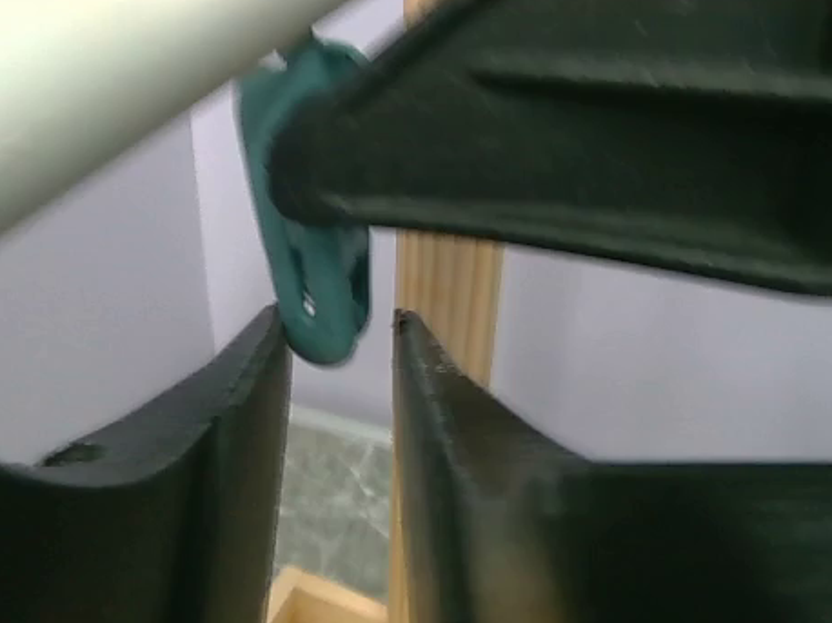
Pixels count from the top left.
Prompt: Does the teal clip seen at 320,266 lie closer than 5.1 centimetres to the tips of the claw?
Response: Yep

